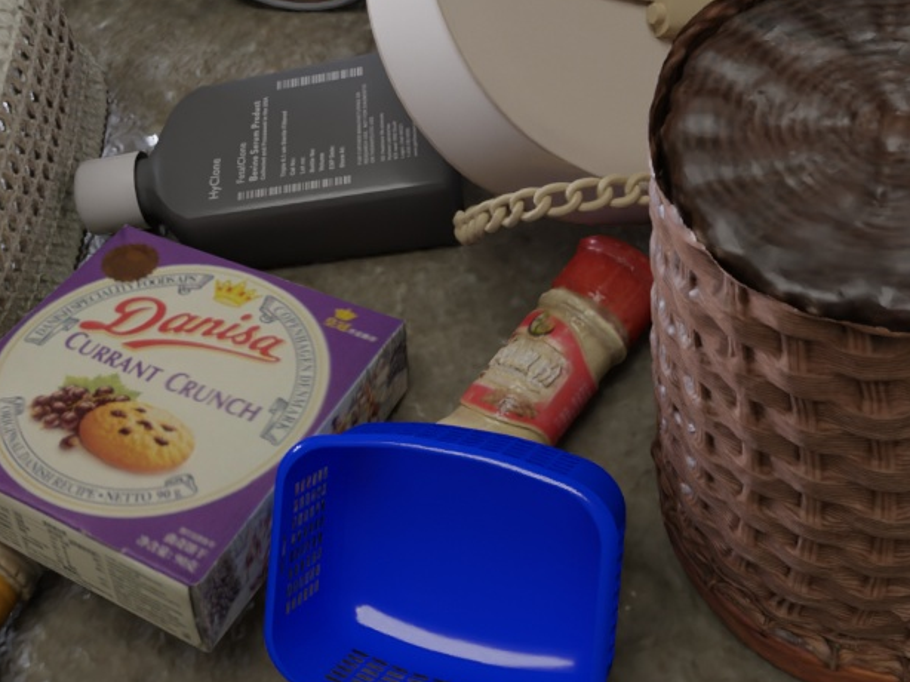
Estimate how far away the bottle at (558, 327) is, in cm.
52.2
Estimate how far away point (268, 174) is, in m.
0.596
